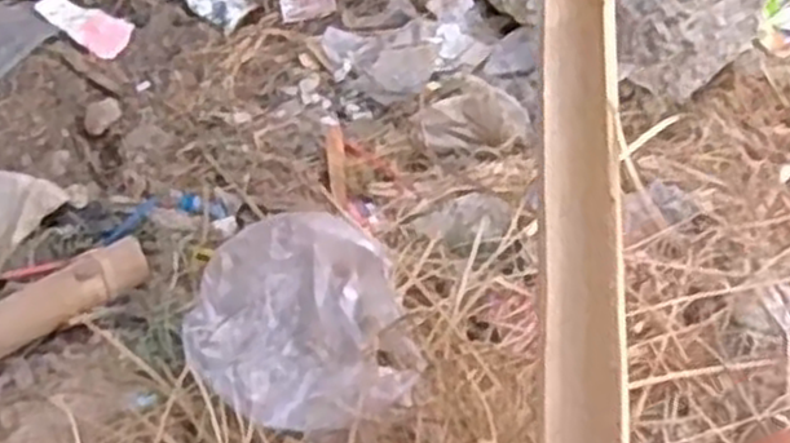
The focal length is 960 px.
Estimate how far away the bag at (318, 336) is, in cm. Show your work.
Opposite edges: (186, 362), (423, 362)
Physical span ~ 21.3 cm
Span in pixels = 423 - 186 = 237 px
Distance from the camera = focal length * physical span / span in pixels = 960 * 21.3 / 237 = 86.3 cm
